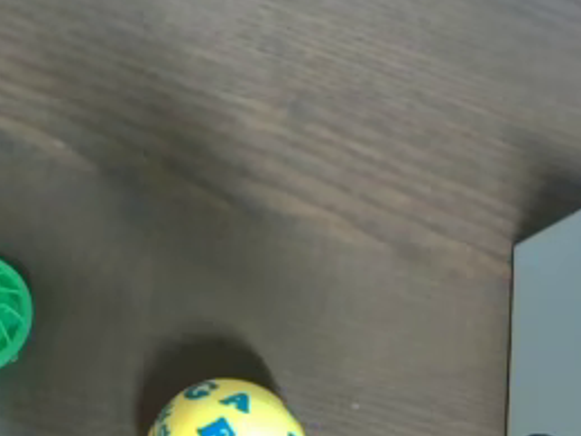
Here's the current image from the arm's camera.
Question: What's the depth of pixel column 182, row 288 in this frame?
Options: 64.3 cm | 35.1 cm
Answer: 35.1 cm

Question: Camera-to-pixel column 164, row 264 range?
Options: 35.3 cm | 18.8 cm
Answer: 35.3 cm

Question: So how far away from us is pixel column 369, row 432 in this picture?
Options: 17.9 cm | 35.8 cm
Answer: 35.8 cm

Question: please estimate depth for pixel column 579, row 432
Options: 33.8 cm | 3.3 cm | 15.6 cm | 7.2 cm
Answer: 33.8 cm

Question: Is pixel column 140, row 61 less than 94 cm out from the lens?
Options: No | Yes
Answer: Yes

